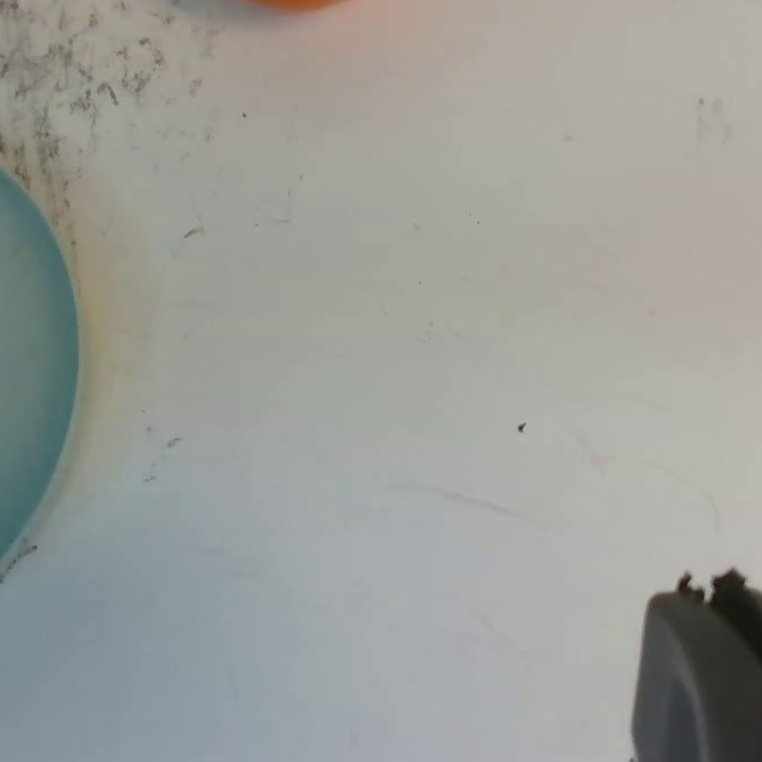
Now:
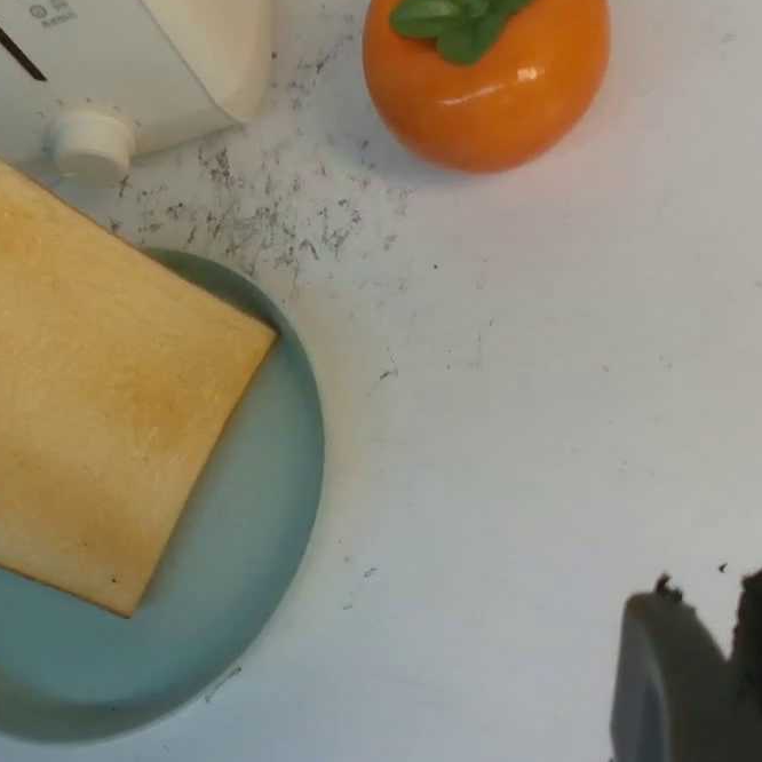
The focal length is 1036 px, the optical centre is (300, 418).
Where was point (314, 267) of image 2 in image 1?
[113, 113]
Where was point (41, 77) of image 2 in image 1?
out of view
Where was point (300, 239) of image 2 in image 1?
[98, 82]
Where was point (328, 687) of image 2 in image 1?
[129, 561]
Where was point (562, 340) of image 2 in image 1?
[373, 196]
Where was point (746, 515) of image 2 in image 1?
[548, 375]
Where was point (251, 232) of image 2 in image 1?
[43, 73]
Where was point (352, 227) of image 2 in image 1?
[155, 69]
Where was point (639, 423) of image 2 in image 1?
[447, 283]
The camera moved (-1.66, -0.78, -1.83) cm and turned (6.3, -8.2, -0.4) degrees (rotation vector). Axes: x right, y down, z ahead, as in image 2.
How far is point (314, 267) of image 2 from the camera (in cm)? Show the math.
In image 1: (113, 113)
Lens distortion: small
Corrected for the turn = (113, 113) rotated by (-6.3, 8.2, 0.4) degrees = (268, 236)
Disparity in x = 268 − 314 = -46 px
Pixels from centre = 268 − 300 = -32 px
Depth = (focal length × move right − pixels from centre × move ahead) ÷ disparity = (1036 × (-1.66) − (-32) × (-1.83)) ÷ (-46) = (-1719.76 − 58.56) ÷ (-46) = -1778.32 ÷ (-46) = 38.7 cm
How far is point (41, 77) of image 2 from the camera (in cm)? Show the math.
In image 1: out of view, so can't triangulate
Estimated depth ≈ 36.6 cm
